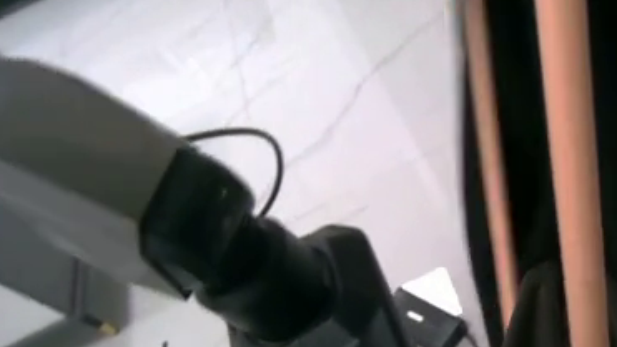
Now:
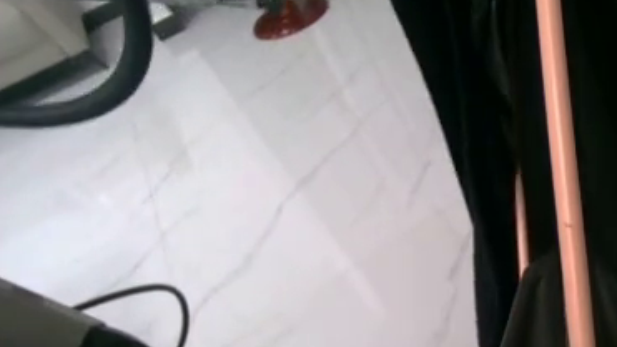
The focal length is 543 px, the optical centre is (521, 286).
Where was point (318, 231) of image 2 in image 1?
[395, 114]
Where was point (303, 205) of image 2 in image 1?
[382, 86]
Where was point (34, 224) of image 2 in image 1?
[130, 81]
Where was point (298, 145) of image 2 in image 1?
[382, 23]
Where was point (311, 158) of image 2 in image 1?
[394, 38]
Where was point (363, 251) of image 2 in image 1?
[438, 139]
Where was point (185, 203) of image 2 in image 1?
[269, 73]
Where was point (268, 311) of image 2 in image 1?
[341, 189]
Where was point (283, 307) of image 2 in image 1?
[356, 187]
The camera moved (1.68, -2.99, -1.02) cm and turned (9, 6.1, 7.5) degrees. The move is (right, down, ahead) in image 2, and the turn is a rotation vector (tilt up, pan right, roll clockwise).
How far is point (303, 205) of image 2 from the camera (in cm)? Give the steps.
In image 1: (382, 86)
Lens distortion: small
Without the rotation = (382, 86) rotated by (-9, -6.1, -7.5) degrees = (306, 196)
Disparity in y = 196 - 205 = -9 px, too small to triangulate
Depth: about 183.5 cm
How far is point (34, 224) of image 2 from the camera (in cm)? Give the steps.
In image 1: (130, 81)
Lens distortion: too large to triangulate
Depth: about 218.8 cm
